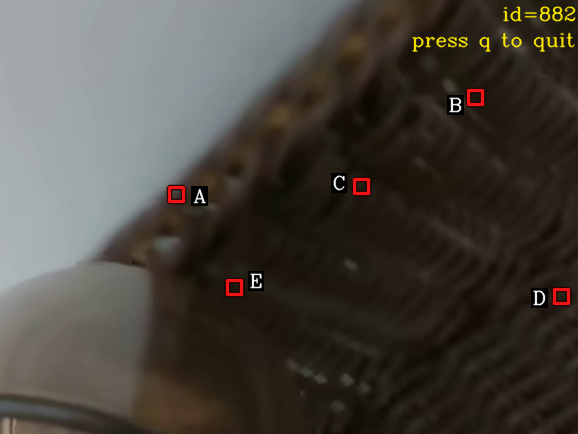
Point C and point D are 2.8 inches apart.
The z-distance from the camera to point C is 8.2 inches.
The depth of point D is 9.4 inches.
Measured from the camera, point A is 8.0 inches away.
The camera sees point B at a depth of 8.0 inches.
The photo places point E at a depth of 8.6 inches.
